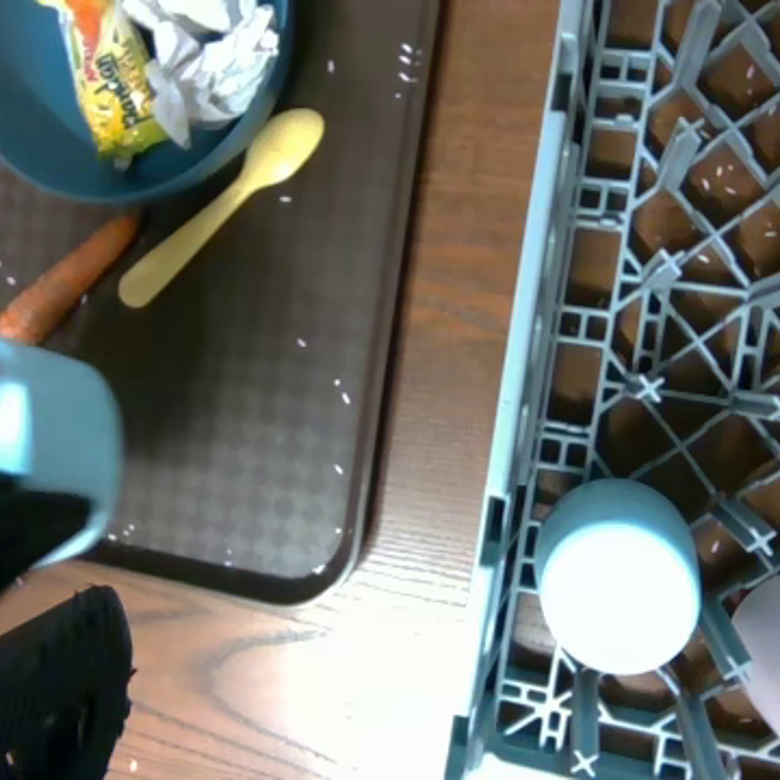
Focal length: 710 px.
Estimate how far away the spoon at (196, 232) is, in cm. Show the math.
Physical span ≈ 16.0 cm
Edge pixels: (126, 303), (316, 113)
Span in the image = √((316 − 126)² + (303 − 113)²) = 269 px
Distance = focal length × physical span ÷ span in the image = 710 × 16.0 ÷ 269 = 42.2 cm
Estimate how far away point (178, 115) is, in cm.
38.0
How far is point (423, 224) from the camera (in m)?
0.40
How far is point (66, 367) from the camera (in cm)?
34.2
